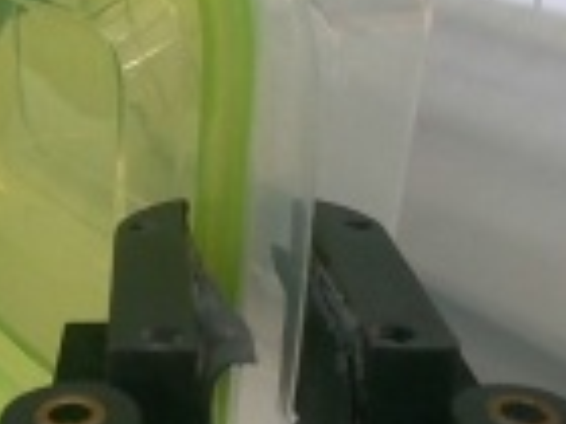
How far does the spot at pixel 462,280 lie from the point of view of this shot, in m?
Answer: 0.338
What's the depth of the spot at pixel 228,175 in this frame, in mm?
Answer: 85
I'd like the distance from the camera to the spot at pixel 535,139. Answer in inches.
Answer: 14.8
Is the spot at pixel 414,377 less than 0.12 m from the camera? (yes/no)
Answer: Yes.
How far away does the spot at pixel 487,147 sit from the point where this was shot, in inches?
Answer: 14.9
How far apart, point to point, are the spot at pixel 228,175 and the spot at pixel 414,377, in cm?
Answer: 2.6
